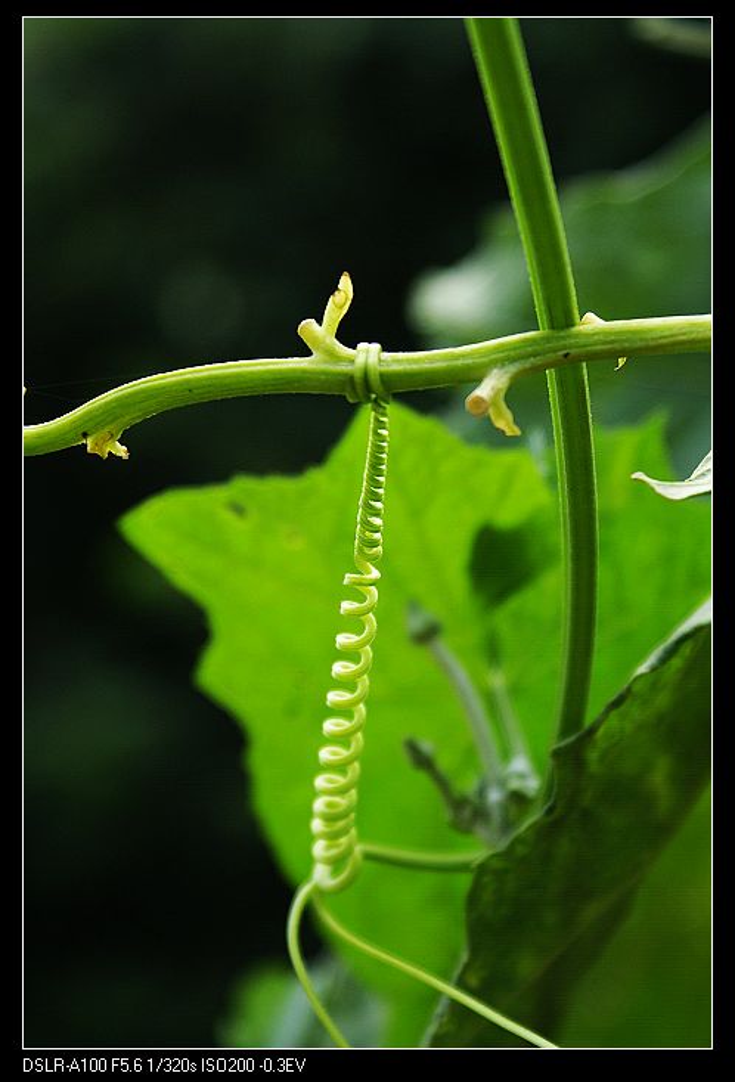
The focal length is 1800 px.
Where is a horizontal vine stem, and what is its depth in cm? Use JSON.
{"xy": [343, 363], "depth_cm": 21.7}
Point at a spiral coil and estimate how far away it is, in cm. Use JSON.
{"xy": [352, 672], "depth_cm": 25.1}
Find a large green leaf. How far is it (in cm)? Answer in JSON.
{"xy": [450, 577], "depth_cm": 30.2}
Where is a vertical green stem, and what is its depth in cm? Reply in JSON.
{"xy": [549, 313], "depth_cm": 21.6}
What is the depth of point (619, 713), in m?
0.246
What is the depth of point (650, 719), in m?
0.252
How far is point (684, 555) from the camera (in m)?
0.290
